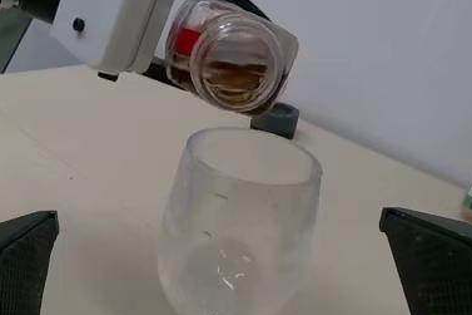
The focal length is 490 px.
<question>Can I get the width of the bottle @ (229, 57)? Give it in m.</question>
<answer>0.057 meters.</answer>
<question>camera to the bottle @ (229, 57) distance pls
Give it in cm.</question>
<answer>21.8 centimeters.</answer>
